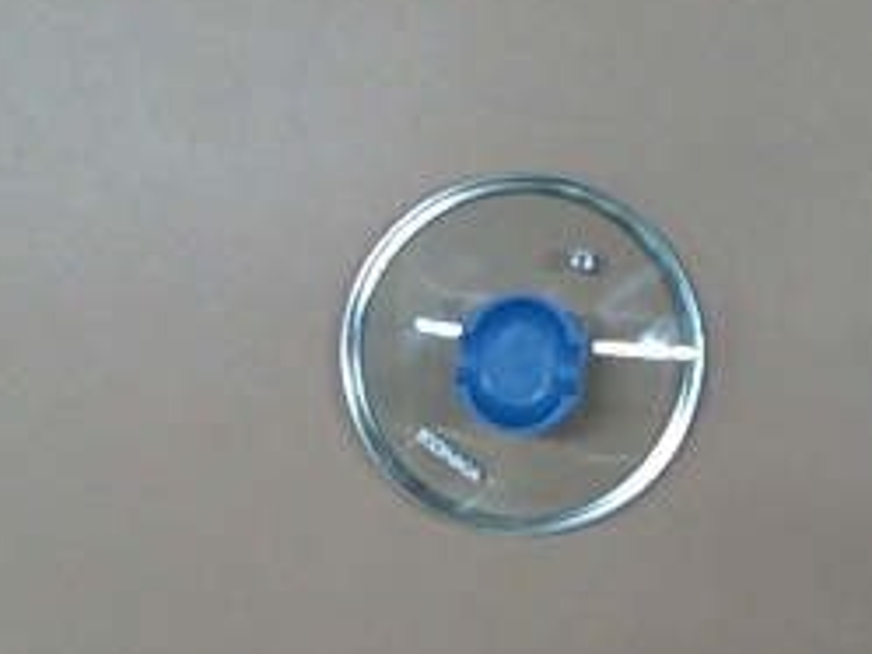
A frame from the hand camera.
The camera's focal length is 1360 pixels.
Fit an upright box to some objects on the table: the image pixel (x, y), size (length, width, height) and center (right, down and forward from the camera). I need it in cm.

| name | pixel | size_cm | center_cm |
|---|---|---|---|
| glass pot lid | [523, 354] | [16.9, 16.8, 5.8] | [4.0, 1.5, 62.9] |

